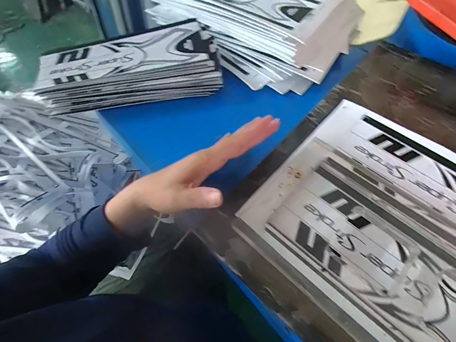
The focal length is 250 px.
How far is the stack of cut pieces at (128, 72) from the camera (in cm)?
40.9
